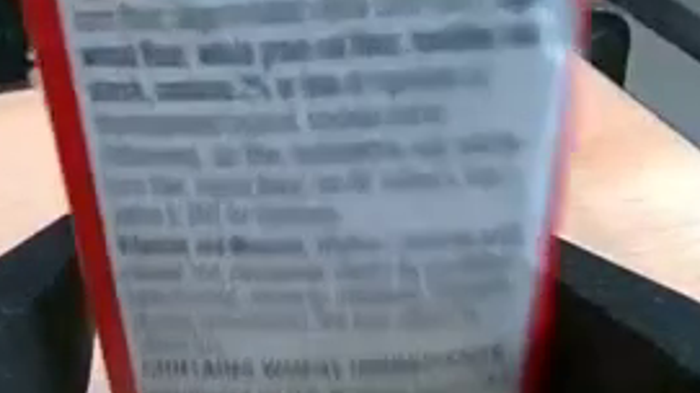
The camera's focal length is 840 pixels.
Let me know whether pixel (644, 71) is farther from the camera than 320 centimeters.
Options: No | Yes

No

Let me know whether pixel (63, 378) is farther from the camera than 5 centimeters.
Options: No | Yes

Yes

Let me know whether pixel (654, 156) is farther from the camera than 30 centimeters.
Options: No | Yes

No

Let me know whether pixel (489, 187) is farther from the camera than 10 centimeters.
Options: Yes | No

No

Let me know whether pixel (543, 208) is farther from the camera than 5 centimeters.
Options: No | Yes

Yes

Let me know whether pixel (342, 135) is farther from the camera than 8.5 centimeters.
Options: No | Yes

No

